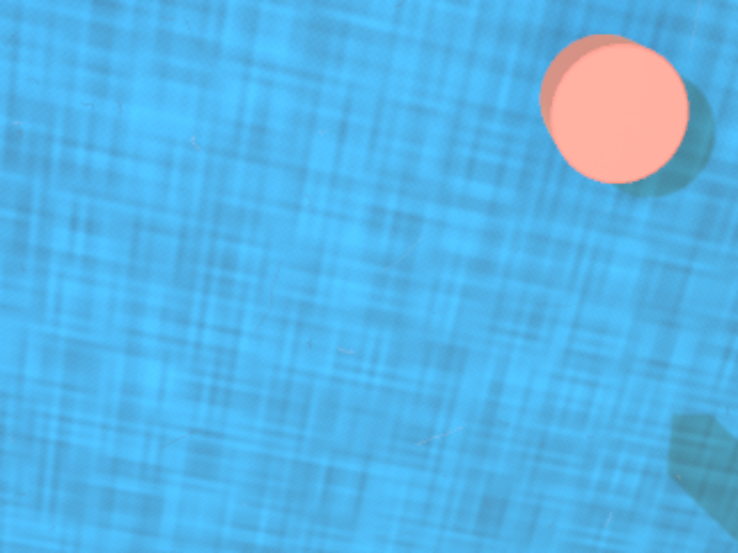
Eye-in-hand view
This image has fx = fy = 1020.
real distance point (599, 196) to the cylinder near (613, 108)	5.1 cm
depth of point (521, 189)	33.6 cm
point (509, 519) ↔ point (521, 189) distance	12.5 cm
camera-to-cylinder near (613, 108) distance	28.8 cm
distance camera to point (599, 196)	33.5 cm
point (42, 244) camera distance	35.4 cm
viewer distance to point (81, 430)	37.4 cm
